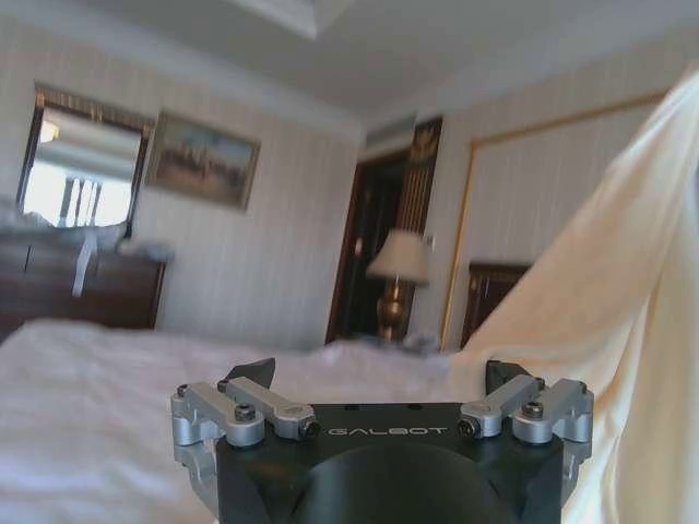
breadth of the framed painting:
0.8 m
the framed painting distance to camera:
3.5 m
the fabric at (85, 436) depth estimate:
0.7 m
